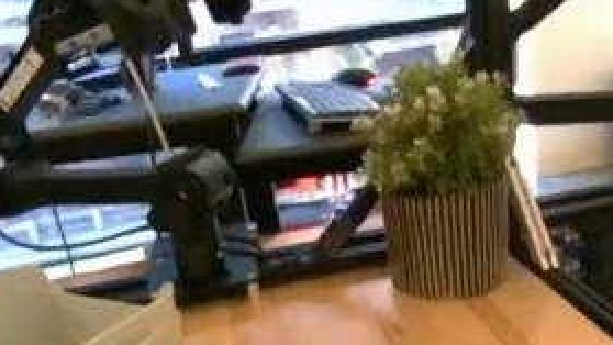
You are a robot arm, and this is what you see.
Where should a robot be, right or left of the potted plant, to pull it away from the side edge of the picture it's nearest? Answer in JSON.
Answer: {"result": "left"}
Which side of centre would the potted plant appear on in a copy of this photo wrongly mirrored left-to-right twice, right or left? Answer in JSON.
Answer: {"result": "right"}
